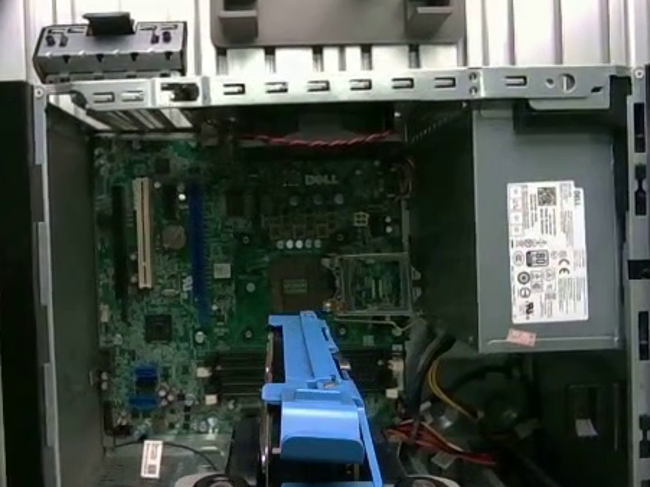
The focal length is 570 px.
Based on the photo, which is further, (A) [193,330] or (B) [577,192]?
(A) [193,330]

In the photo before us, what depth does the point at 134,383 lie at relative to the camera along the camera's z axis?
0.443 m

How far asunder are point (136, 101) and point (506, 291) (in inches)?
8.84

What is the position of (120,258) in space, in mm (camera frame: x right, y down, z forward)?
(-161, 12, 436)

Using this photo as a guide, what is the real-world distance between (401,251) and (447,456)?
155mm

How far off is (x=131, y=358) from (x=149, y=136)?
0.175 meters

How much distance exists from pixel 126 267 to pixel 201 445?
0.510ft

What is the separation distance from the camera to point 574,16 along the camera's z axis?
48.8cm

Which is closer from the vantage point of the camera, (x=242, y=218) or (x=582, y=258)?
(x=582, y=258)

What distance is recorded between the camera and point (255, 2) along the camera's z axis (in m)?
0.436

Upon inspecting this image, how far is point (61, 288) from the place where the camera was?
319 mm

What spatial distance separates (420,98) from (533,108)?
6.1 cm

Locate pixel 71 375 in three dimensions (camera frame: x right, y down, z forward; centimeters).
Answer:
(-16.3, 8.5, 35.4)

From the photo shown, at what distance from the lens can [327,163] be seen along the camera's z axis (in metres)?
0.452

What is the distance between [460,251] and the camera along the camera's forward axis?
349mm

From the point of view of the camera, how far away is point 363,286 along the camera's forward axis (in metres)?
0.457

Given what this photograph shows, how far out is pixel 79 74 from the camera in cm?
32.7

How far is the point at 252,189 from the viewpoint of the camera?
17.59 inches

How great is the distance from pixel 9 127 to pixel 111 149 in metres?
0.155

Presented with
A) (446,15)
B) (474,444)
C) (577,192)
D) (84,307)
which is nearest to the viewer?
(577,192)

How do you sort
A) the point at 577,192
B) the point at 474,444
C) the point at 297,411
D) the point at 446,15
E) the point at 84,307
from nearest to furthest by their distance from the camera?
the point at 297,411 → the point at 577,192 → the point at 84,307 → the point at 446,15 → the point at 474,444

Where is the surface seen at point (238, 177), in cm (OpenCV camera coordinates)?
(-6.9, -5.2, 44.5)
